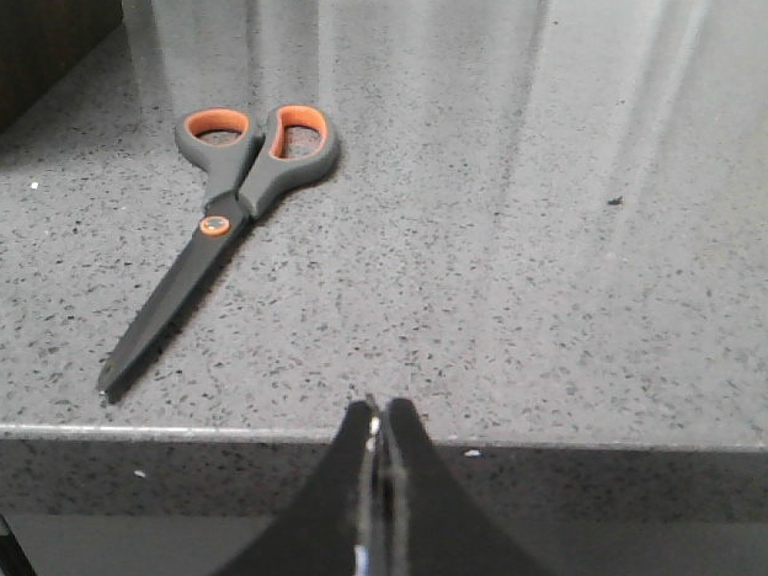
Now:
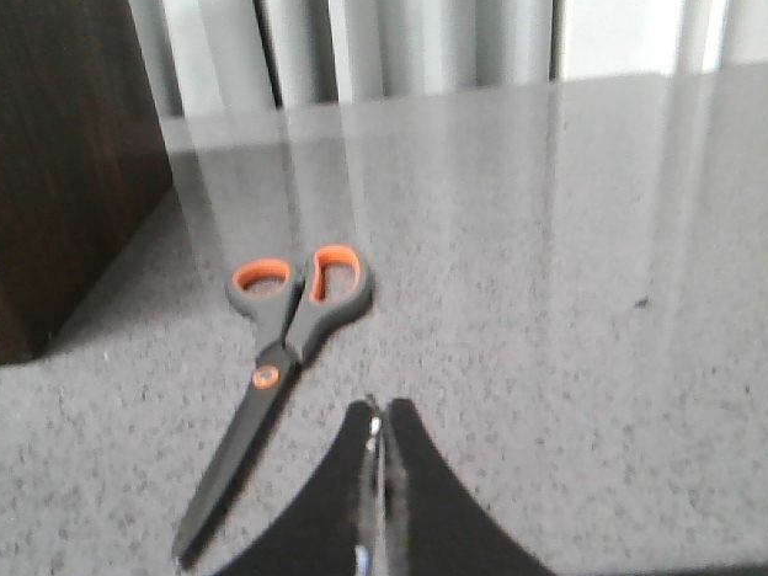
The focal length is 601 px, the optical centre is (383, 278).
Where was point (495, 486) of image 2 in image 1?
[449, 354]
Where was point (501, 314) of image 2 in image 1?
[471, 196]
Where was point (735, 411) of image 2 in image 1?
[695, 311]
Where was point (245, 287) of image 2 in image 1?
[197, 134]
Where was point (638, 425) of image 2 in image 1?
[598, 314]
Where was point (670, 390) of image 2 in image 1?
[633, 285]
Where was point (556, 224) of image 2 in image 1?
[537, 117]
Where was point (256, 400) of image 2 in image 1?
[202, 248]
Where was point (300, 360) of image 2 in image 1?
[254, 214]
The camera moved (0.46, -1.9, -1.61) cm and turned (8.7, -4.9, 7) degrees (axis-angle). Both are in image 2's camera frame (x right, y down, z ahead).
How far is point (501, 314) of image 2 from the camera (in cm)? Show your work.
Same point in image 1: (471, 196)
Lens distortion: small
With the camera's turn undone = (471, 196) rotated by (-8.7, 4.9, -7) degrees = (518, 274)
Disparity in y = 274 − 314 = -40 px
Pixels from centre = 274 − 278 = -4 px
Depth = (focal length × move down − pixels from centre × move ahead) ÷ disparity = (601 × (-1.9) − (-4) × (-1.61)) ÷ (-40) = (-1141.9 − 6.44) ÷ (-40) = -1148.34 ÷ (-40) = 28.7 cm
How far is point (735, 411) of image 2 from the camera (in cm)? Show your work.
Same point in image 1: (695, 311)
Lens distortion: small
With the camera's turn undone = (695, 311) rotated by (-8.7, 4.9, -7) degrees = (777, 363)
Disparity in y = 363 − 411 = -48 px
Pixels from centre = 363 − 278 = 85 px
Depth = (focal length × move down − pixels from centre × move ahead) ÷ disparity = (601 × (-1.9) − 85 × (-1.61)) ÷ (-48) = (-1141.9 − (-136.85)) ÷ (-48) = -1005.05 ÷ (-48) = 20.9 cm
